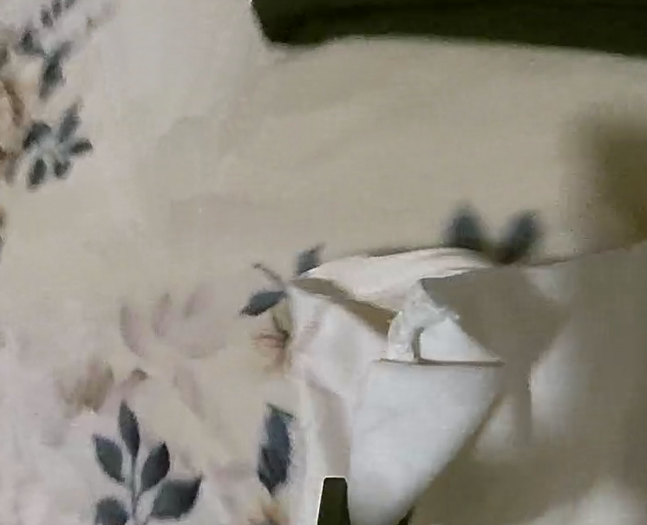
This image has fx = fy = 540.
Compare the surface at x=123, y=106 with the surface at x=297, y=115: which one is closer to the camera? Answer in a sentence.
Between the surface at x=123, y=106 and the surface at x=297, y=115, the lens is nearest to the surface at x=297, y=115.

How far into the scene is the surface at x=513, y=178, counting from the camera? Answer in a sentence.
The camera sees the surface at x=513, y=178 at a depth of 19.5 centimetres.

please estimate depth for the surface at x=198, y=146
Answer in a sentence.
Looking through the camera, the surface at x=198, y=146 is about 26.2 centimetres away.

